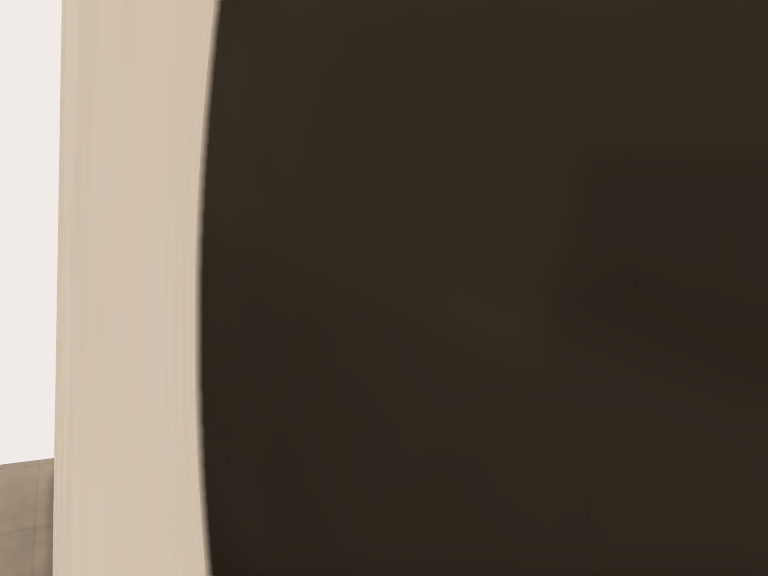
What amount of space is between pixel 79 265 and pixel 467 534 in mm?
105

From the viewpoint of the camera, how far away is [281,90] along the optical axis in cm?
24.2

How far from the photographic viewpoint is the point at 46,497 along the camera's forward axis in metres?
2.553

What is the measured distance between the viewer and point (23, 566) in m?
2.124

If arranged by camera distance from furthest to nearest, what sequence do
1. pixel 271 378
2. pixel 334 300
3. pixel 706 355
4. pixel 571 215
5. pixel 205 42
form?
pixel 271 378, pixel 334 300, pixel 571 215, pixel 706 355, pixel 205 42

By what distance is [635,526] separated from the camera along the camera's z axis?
92 millimetres

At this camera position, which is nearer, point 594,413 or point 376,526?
point 594,413

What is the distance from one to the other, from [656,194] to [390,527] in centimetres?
11.7

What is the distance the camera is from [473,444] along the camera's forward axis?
0.128 meters

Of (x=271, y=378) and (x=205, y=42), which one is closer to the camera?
(x=205, y=42)

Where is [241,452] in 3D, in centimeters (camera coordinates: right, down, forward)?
(-7.4, 8.6, 28.5)

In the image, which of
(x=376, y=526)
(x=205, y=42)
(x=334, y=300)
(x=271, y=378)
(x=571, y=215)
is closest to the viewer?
(x=205, y=42)

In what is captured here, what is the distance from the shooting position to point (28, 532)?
231.1 cm

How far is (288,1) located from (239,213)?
4.26 inches

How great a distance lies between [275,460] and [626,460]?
0.179m

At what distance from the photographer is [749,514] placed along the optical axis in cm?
7.7

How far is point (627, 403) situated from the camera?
9.4 centimetres

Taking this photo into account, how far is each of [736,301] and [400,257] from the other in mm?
91

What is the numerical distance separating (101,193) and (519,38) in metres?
0.093

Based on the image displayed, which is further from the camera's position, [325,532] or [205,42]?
[325,532]

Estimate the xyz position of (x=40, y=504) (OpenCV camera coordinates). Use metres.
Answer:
(-1.566, 0.987, 2.498)

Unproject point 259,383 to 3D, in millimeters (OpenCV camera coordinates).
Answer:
(-60, 46, 262)

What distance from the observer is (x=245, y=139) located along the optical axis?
28.7cm
